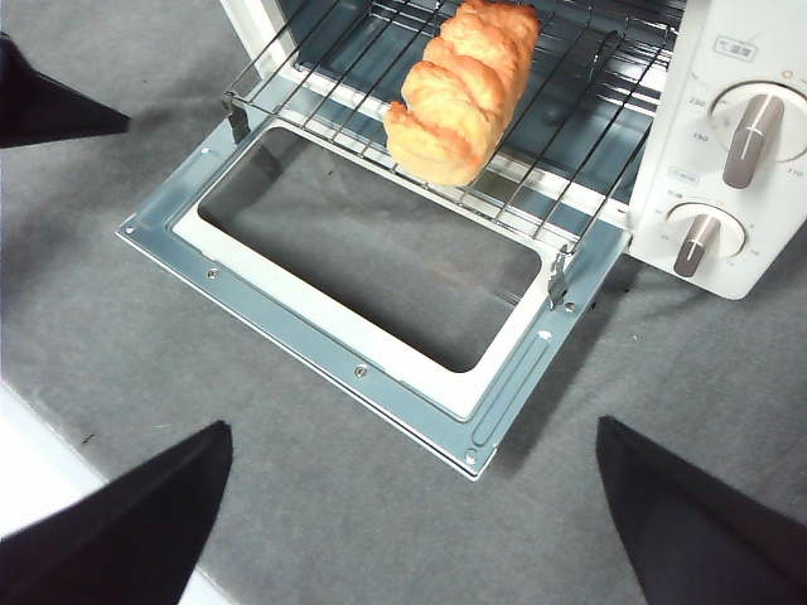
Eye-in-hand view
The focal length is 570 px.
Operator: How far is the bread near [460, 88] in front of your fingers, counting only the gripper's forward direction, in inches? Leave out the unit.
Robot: 7.9
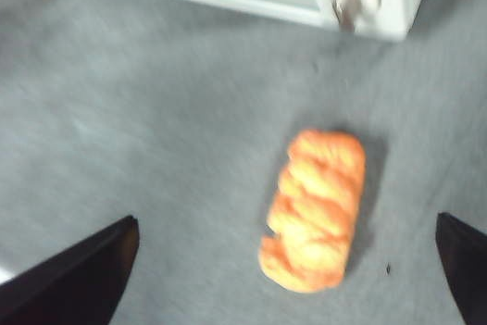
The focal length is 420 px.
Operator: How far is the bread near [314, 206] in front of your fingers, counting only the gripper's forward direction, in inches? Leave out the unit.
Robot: 5.2
